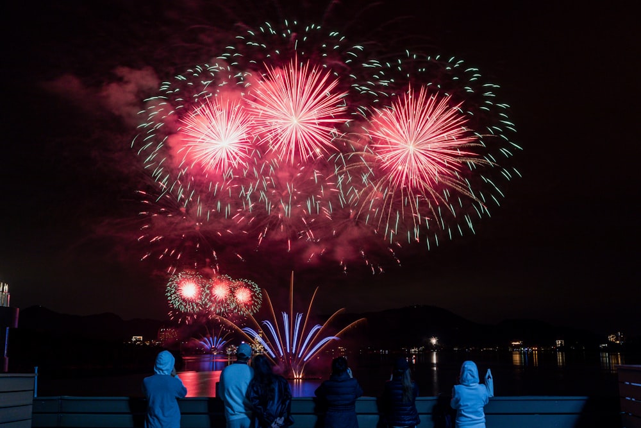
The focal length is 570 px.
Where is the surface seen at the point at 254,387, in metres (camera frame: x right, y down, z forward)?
(-0.82, 2.15, 7.14)

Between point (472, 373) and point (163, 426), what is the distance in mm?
4112

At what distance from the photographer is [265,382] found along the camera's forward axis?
7.15m

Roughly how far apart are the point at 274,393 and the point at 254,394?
246mm

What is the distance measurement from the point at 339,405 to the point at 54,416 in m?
4.72

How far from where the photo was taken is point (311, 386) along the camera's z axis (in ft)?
149

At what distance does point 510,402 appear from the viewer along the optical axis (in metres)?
8.34

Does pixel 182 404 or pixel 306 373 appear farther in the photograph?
pixel 306 373

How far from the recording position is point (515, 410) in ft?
27.4

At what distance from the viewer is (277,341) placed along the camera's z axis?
51.3 m

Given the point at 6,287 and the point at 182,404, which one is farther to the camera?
the point at 6,287

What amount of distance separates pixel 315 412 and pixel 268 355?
5536 cm

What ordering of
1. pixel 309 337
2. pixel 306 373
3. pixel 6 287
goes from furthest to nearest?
pixel 306 373 → pixel 309 337 → pixel 6 287

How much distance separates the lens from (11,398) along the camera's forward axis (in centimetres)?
836

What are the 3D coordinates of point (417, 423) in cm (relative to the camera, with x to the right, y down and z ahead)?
(131, 281, 774)

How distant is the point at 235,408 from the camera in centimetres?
725

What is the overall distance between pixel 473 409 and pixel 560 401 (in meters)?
1.67

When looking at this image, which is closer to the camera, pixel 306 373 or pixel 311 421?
pixel 311 421

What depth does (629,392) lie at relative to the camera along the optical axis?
792cm

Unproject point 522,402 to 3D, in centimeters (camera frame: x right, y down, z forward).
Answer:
(292, 272, 832)

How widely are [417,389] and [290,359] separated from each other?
48068 mm

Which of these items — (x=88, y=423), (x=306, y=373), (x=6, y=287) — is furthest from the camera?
(x=306, y=373)

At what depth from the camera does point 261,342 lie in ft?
169
